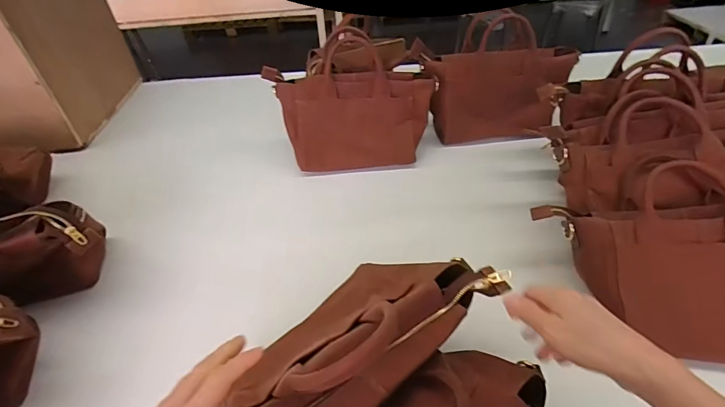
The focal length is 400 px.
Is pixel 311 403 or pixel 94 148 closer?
pixel 311 403

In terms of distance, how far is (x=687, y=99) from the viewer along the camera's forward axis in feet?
2.169

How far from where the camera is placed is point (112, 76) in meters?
1.142

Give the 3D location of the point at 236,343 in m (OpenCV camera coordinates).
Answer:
(-0.107, 0.119, 0.339)

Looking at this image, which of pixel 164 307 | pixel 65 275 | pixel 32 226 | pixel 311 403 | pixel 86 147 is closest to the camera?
pixel 311 403

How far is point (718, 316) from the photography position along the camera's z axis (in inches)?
19.84

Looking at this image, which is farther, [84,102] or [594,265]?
[84,102]

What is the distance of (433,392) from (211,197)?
0.706 metres

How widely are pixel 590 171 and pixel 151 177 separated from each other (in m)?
0.863

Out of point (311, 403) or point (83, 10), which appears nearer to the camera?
point (311, 403)

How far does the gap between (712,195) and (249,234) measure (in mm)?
837

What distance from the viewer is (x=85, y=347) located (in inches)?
22.91

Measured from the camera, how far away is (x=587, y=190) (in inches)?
24.14

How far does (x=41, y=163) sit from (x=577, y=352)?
3.278 ft

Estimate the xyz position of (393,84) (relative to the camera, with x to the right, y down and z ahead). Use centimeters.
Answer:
(6.2, -23.5, 79.1)

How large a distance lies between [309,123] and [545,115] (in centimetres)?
49.6

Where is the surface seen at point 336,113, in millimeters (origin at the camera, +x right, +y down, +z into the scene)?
(-53, -181, 804)

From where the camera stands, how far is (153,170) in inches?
35.47

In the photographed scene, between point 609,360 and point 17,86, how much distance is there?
131.1cm

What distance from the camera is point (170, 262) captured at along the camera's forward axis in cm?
80.0

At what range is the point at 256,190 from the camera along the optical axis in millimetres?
966

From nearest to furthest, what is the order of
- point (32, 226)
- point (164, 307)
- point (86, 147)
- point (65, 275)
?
point (32, 226), point (65, 275), point (164, 307), point (86, 147)

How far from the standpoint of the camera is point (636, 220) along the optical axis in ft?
1.730
